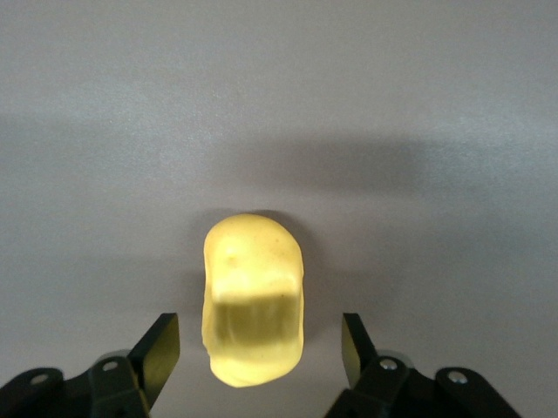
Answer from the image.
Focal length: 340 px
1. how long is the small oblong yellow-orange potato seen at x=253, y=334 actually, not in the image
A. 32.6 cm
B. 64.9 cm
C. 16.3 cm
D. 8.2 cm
D. 8.2 cm
